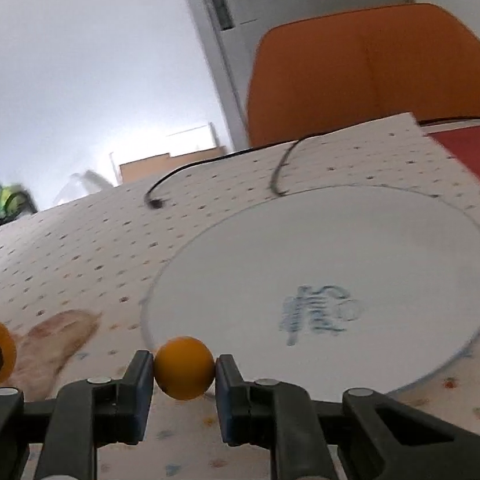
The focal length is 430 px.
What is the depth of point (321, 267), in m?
0.28
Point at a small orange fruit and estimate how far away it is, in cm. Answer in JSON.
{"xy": [184, 367], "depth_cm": 12.8}
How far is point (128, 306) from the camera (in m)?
0.33
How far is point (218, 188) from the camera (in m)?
0.48
